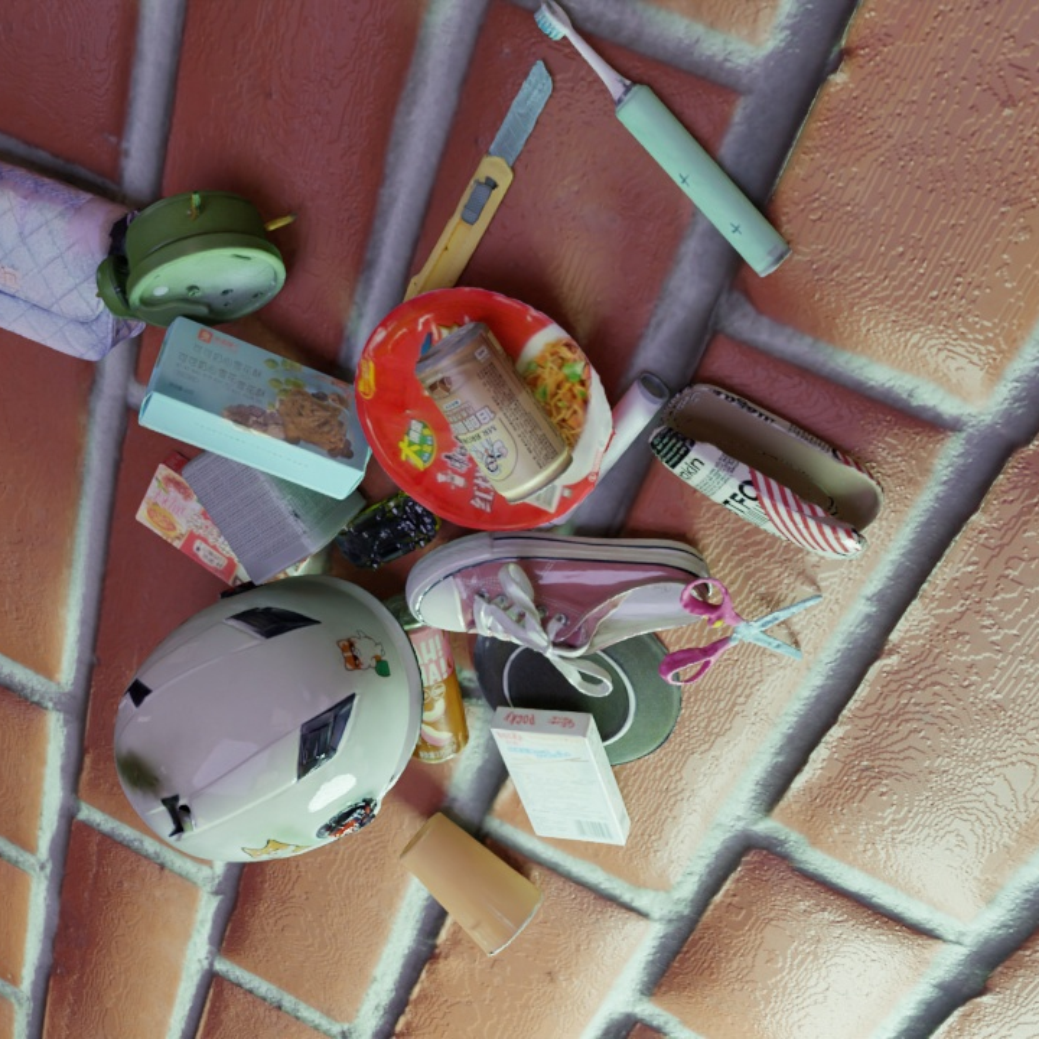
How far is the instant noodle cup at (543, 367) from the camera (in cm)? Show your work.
Endpoints: (354, 405), (611, 405)
Physical span ≈ 18.7 cm
Span in pixels = 611 − 354 = 257 px
Focal length ≈ 1320 px
Distance from the camera = focal length × physical span ÷ span in pixels = 1320 × 18.7 ÷ 257 = 96.0 cm
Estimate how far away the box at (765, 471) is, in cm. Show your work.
Endpoints: (662, 411), (867, 524)
Physical span ≈ 16.2 cm
Span in pixels = √((867 − 662)² + (524 − 411)²) = 234 px
Distance from the camera = focal length × physical span ÷ span in pixels = 1320 × 16.2 ÷ 234 = 91.4 cm
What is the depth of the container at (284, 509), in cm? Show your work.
Endpoints: (203, 452), (282, 574)
Physical span ≈ 11.8 cm
Span in pixels = √((282 − 203)² + (574 − 452)²) = 145 px
Distance from the camera = focal length × physical span ÷ span in pixels = 1320 × 11.8 ÷ 145 = 107.4 cm
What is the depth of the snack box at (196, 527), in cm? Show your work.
Endpoints: (155, 470), (298, 574)
Physical span ≈ 15.6 cm
Span in pixels = √((298 − 155)² + (574 − 470)²) = 177 px
Distance from the camera = focal length × physical span ÷ span in pixels = 1320 × 15.6 ÷ 177 = 116.3 cm
